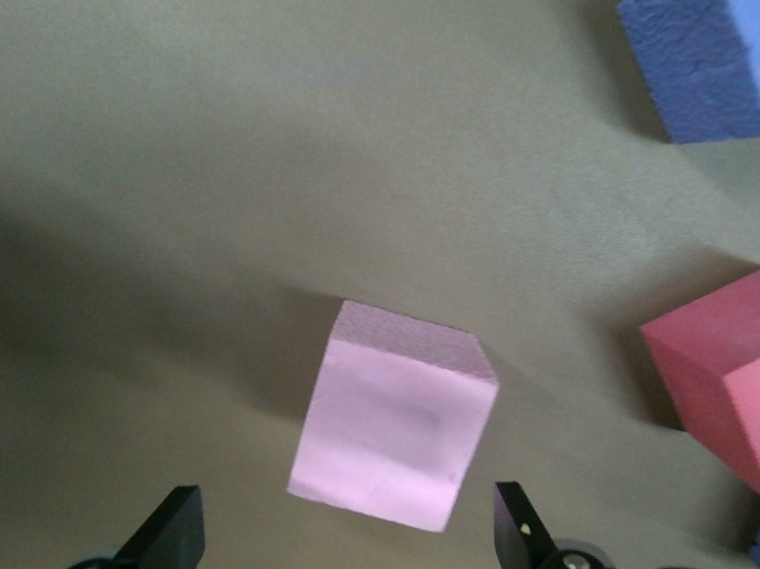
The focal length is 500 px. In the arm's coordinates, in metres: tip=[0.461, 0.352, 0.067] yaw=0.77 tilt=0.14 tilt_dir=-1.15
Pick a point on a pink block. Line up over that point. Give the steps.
Pink block: at (395, 432)
Spot straight below the gripper: (352, 472)
Error right in the image ~ 0.015 m
Error up in the image ~ 0.016 m
Image right, in the arm's axes = (cos(yaw), sin(yaw)) = (cos(0.77), sin(0.77)) = (0.718, 0.696)
Image up, in the arm's axes = (-sin(yaw), cos(yaw)) = (-0.696, 0.718)
Move = error right * image right + error up * image up = 0.015 * (0.718, 0.696) + 0.016 * (-0.696, 0.718) = (0.000, 0.022) m
Target = tip + move = (0.461, 0.352) + (0.000, 0.022) = (0.461, 0.374) m
Length of the move = sqrt(0.000**2 + 0.022**2) = 0.022 m
Lined up to begin with (within 0.02 m)? 0.022 >= 0.02, so no
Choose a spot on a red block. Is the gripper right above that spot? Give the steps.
Red block: at (727, 383)
Spot straight below the gripper: (352, 472)
Error right in the image ~ 0.128 m
Error up in the image ~ 0.031 m
Image right, in the arm's axes = (cos(yaw), sin(yaw)) = (cos(0.77), sin(0.77)) = (0.718, 0.696)
Image up, in the arm's axes = (-sin(yaw), cos(yaw)) = (-0.696, 0.718)
Move = error right * image right + error up * image up = 0.128 * (0.718, 0.696) + 0.031 * (-0.696, 0.718) = (0.070, 0.111) m
Target = tip + move = (0.461, 0.352) + (0.070, 0.111) = (0.531, 0.463) m
Length of the move = sqrt(0.070**2 + 0.111**2) = 0.131 m
Lined up (within 0.02 m)? 0.131 >= 0.02, so no
